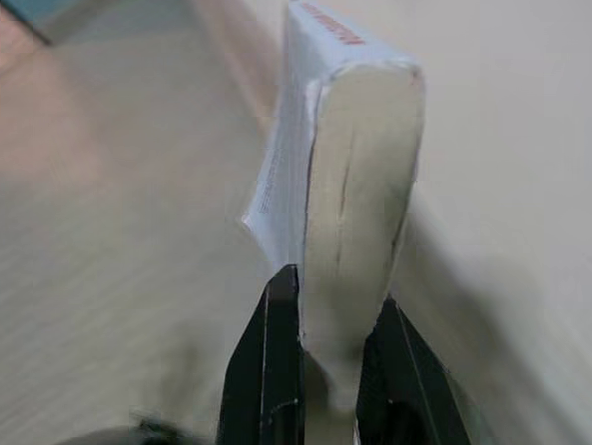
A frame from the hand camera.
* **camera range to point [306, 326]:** 0.07m
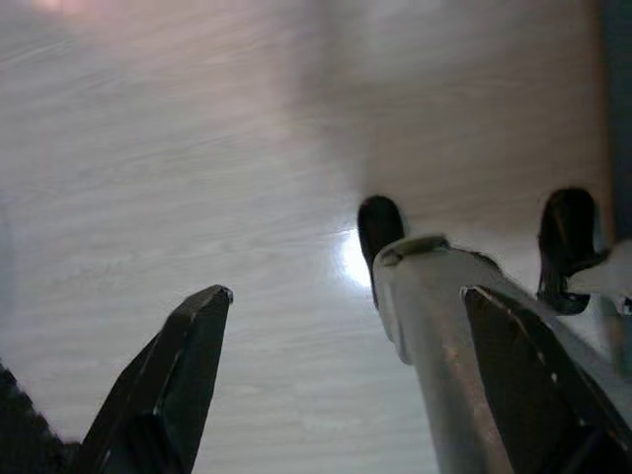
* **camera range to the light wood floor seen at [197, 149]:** 0.61m
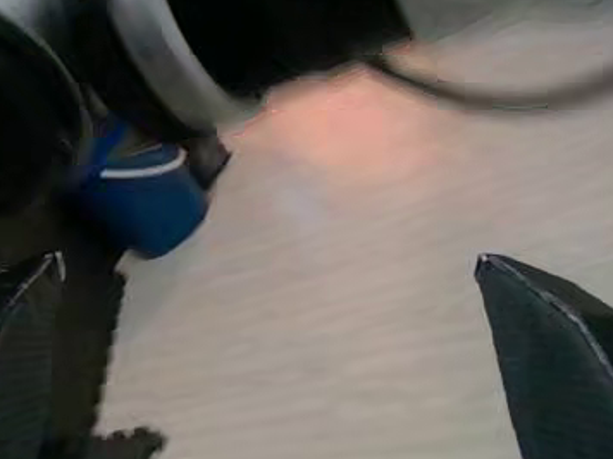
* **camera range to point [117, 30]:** 0.14m
